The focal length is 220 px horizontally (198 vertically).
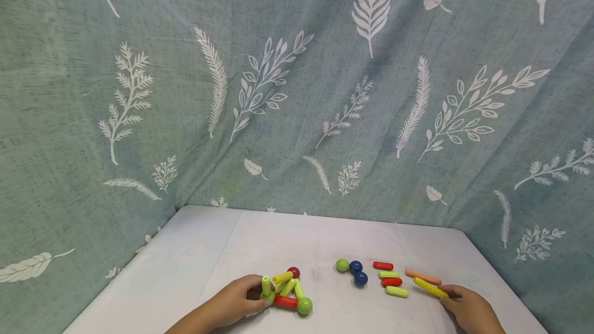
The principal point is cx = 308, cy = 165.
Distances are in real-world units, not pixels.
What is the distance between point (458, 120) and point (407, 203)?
334 mm

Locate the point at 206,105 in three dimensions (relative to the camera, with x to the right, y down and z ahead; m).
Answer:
(-0.269, -0.177, 0.592)

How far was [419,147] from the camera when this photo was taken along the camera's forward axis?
2.300 feet

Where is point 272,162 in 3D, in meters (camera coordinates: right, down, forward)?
(-0.116, -0.014, 0.729)

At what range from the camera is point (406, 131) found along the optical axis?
2.225ft

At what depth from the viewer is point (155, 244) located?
0.640 meters

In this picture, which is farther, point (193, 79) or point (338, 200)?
point (338, 200)

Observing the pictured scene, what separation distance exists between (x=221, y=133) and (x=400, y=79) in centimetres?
54.8

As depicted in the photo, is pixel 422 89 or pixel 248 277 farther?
pixel 422 89

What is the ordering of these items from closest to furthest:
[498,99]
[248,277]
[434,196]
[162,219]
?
[248,277] → [498,99] → [162,219] → [434,196]

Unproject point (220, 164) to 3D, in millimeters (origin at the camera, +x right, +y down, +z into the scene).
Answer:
(-296, -7, 754)

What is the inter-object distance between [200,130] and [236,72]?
0.200m

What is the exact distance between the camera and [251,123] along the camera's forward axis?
68.8 cm

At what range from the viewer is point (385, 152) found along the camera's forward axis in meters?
0.707

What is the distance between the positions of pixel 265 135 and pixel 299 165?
0.488 feet

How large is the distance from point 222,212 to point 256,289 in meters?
0.362

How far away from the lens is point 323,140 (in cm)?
70.6

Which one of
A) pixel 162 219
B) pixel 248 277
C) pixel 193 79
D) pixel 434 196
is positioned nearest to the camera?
pixel 248 277

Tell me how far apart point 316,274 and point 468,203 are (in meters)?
0.552

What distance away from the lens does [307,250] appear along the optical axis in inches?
26.07

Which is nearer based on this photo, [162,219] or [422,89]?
[422,89]

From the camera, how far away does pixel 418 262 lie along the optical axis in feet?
2.111

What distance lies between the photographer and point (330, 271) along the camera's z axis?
1.956 feet
